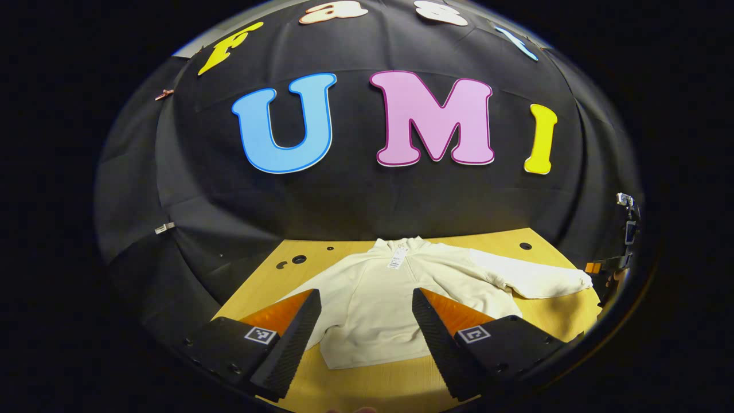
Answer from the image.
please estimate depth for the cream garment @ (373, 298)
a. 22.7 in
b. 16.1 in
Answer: b.
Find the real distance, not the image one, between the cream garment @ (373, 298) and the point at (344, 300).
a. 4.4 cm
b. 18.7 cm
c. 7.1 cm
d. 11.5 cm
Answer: c.
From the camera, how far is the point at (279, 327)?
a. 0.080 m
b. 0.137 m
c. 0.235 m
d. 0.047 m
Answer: a.
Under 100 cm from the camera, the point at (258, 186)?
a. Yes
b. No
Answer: a.
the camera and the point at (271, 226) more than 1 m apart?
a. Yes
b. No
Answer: b.
